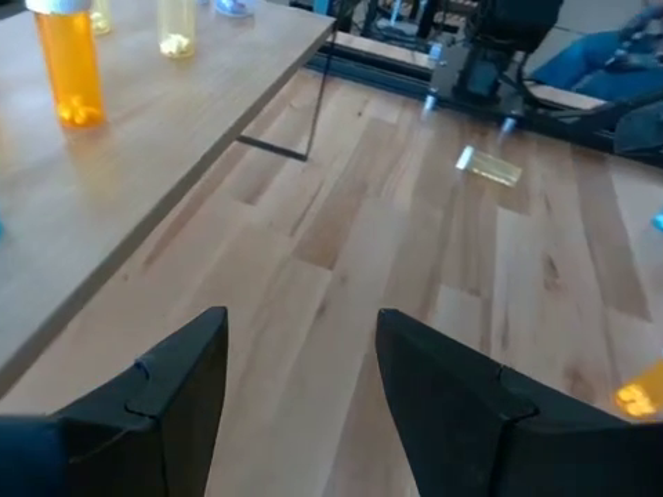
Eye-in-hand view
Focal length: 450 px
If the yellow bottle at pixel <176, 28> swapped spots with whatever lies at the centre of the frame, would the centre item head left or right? left
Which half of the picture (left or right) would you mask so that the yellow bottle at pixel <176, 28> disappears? left
